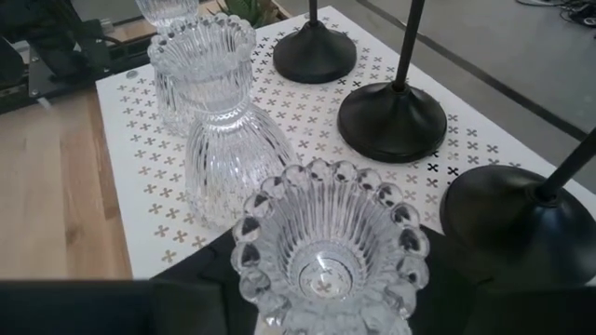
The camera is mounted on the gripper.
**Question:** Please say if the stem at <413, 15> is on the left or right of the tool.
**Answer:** right

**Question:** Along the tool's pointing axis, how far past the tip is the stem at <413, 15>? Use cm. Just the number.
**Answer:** 6.3

